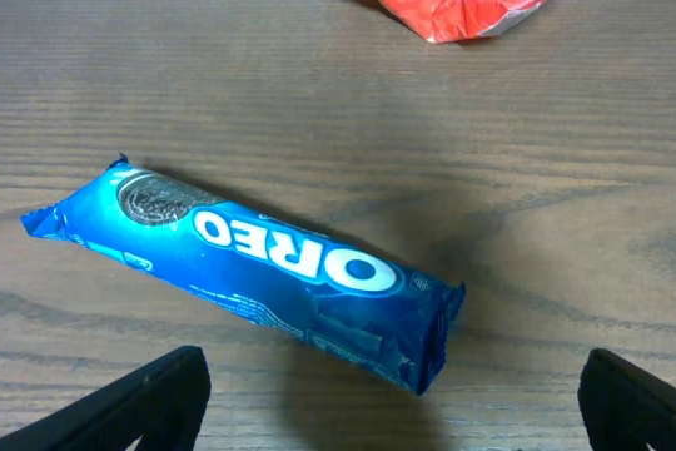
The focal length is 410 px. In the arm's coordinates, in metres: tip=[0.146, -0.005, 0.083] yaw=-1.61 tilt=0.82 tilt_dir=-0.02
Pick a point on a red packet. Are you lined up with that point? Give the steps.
Red packet: at (445, 20)
Where the gripper would land, going straight down: (389, 373)
Gap right in the picture ~ 0.029 m
Gap up in the picture ~ 0.196 m
Picture right, in the arm's axes = (cos(yaw), sin(yaw)) = (cos(-1.61), sin(-1.61)) = (-0.039, -0.999)
Picture up, in the arm's axes = (-sin(yaw), cos(yaw)) = (0.999, -0.039)
Move = gap right * picture right + gap up * picture up = 0.029 * (-0.039, -0.999) + 0.196 * (0.999, -0.039) = (0.195, -0.037) m
Target = tip + move = (0.146, -0.005) + (0.195, -0.037) = (0.341, -0.042) m
Distance to move = sqrt(0.195**2 + (-0.037)**2) = 0.198 m
Lined up (within 0.02 m)? 0.198 >= 0.02, so no
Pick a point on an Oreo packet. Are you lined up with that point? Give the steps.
Oreo packet: at (289, 277)
Where the gripper would land, going straight down: (389, 373)
Gap right in the picture ~ -0.040 m
Gap up in the picture ~ 0.035 m
Picture right, in the arm's axes = (cos(yaw), sin(yaw)) = (cos(-1.61), sin(-1.61)) = (-0.039, -0.999)
Picture up, in the arm's axes = (-sin(yaw), cos(yaw)) = (0.999, -0.039)
Move = gap right * picture right + gap up * picture up = -0.040 * (-0.039, -0.999) + 0.035 * (0.999, -0.039) = (0.037, 0.039) m
Target = tip + move = (0.146, -0.005) + (0.037, 0.039) = (0.183, 0.034) m
Distance to move = sqrt(0.037**2 + 0.039**2) = 0.054 m
Lined up (within 0.02 m)? 0.054 >= 0.02, so no
